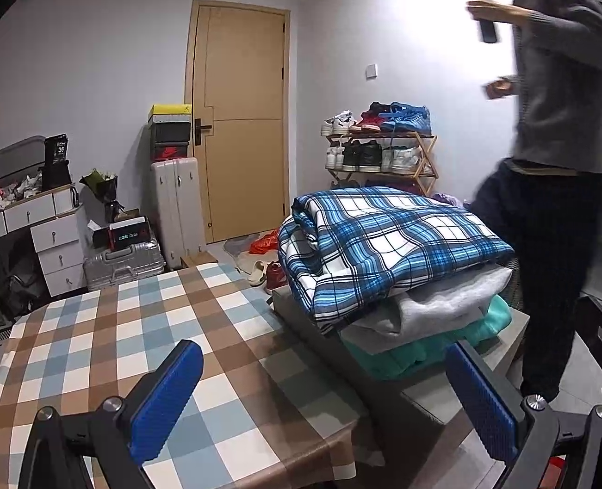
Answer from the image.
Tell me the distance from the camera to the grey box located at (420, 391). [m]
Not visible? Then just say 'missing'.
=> approx. 0.3 meters
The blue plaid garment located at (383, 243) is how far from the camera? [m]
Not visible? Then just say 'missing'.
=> approx. 0.3 meters
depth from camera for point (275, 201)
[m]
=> approx. 2.5 meters
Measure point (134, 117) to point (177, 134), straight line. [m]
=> approx. 0.5 meters
